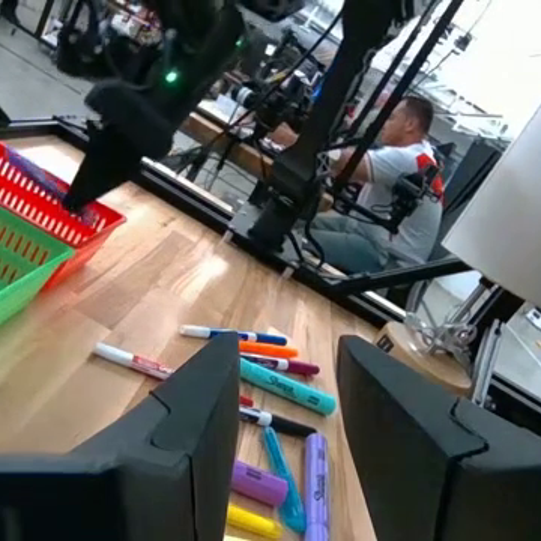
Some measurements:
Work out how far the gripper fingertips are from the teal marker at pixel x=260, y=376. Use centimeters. 34.5 centimeters
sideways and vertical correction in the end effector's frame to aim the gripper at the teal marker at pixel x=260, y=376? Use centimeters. left: 0.4 centimeters, down: 18.5 centimeters
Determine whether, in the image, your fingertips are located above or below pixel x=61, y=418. above
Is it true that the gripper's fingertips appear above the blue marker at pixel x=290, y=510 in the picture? yes
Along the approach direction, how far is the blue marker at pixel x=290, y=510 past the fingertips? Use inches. 6.2 inches
